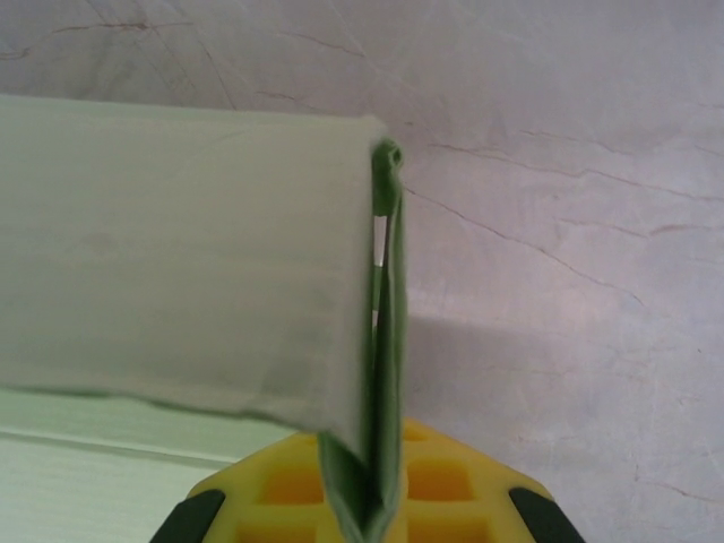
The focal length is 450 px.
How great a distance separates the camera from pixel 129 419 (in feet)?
0.565

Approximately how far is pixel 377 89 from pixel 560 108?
0.054m

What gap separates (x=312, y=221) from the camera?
0.133 m

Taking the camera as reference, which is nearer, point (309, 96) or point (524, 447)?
point (309, 96)

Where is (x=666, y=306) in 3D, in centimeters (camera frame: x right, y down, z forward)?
(11.5, 1.2, 16.3)

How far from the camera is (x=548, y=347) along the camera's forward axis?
6.82 inches

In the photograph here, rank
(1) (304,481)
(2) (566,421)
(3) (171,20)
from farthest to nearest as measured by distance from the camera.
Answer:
(2) (566,421) → (3) (171,20) → (1) (304,481)

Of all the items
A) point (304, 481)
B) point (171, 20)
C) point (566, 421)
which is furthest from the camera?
point (566, 421)

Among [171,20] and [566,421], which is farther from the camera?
[566,421]

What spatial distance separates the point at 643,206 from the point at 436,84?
0.080 metres

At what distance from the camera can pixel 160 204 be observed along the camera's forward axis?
5.27 inches

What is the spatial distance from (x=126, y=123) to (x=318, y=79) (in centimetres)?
6.0

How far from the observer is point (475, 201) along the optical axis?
0.477 ft

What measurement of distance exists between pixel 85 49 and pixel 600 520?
0.296 m

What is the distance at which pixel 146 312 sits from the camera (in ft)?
0.438

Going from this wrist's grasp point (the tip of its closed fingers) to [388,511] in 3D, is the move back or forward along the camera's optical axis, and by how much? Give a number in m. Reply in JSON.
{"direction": "back", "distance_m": 0.035}

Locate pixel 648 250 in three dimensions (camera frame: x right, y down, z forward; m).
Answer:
(0.101, -0.008, 0.152)

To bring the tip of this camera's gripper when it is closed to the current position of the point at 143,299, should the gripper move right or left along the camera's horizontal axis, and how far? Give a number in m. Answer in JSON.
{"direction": "left", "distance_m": 0.066}

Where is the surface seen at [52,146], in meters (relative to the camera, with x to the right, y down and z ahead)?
(-0.093, -0.039, 0.134)

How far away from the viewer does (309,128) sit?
13.4 centimetres

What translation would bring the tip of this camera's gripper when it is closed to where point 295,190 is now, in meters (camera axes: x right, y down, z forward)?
(-0.020, -0.060, 0.041)

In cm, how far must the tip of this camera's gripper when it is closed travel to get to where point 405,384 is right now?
9.4

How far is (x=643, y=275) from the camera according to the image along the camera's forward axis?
0.157 meters

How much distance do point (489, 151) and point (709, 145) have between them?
0.067 meters

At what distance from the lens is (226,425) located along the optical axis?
6.81 inches

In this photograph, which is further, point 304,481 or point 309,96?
point 309,96

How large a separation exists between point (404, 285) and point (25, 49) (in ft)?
0.447
